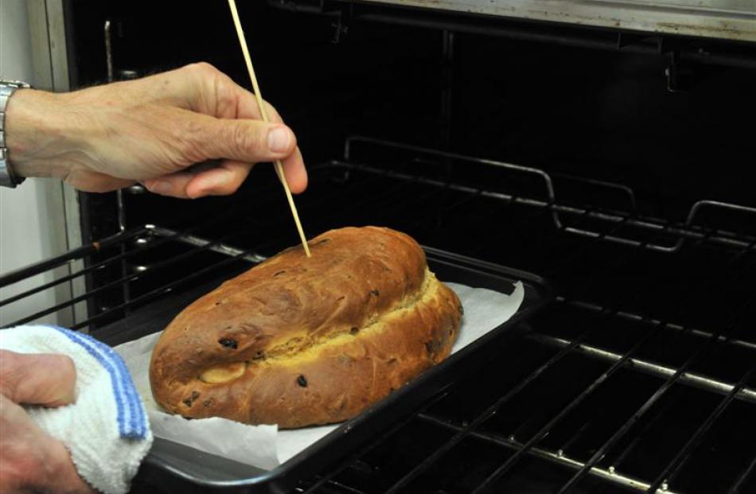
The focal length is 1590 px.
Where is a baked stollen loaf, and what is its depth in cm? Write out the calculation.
Pixel: (307, 334)
Edge pixels: (152, 384), (448, 289)
Size in pixels = sqrt((448 - 152)**2 + (384 - 289)**2) = 311 px
Actual size ~ 23.0 cm
Distance from the camera = focal length * actual size / size in pixels = 1590 * 23.0 / 311 = 117.6 cm
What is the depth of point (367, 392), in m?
1.155
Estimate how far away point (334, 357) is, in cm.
117.2
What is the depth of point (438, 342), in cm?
123.1
